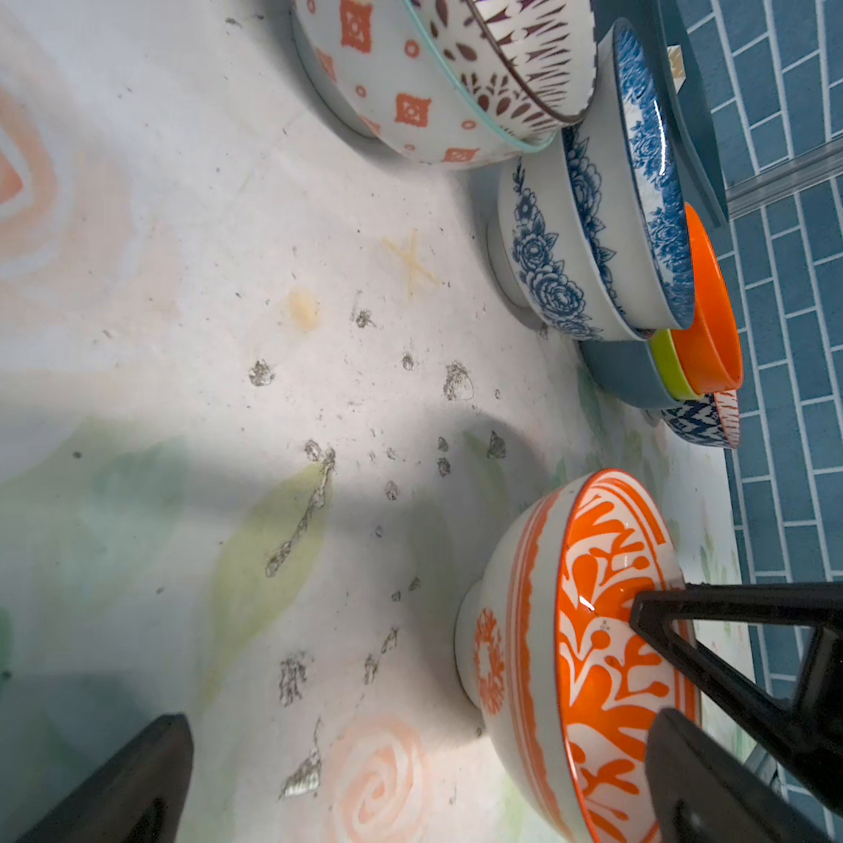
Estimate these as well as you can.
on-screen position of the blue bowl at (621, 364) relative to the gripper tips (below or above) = above
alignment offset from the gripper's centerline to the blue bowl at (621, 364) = right: 0.128 meters, up: 0.001 meters
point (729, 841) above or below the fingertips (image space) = below
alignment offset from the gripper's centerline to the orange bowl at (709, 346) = right: 0.162 meters, up: 0.019 meters
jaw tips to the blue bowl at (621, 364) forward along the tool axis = 0.221 meters
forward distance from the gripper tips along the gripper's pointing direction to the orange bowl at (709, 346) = 0.193 meters
